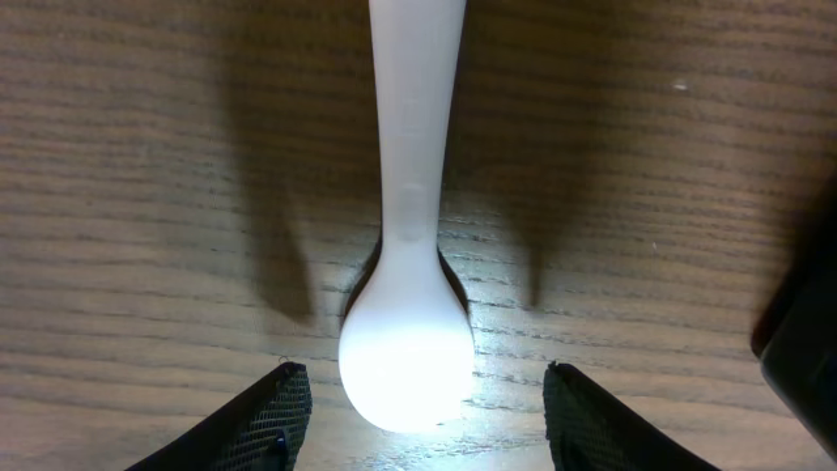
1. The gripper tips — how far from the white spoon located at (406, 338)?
0.011 m.
